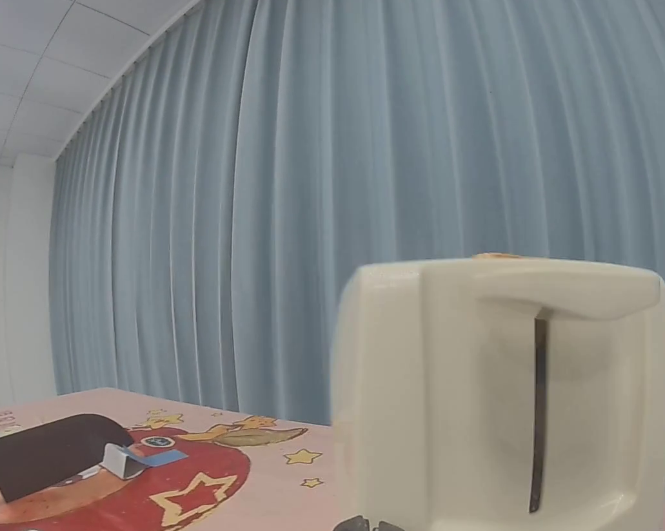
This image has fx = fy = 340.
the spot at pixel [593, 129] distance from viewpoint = 27.1in
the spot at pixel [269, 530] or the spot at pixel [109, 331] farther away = The spot at pixel [109, 331]
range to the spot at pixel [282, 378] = 40.2in
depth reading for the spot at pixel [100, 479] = 10.3in
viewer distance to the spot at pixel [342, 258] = 38.4in
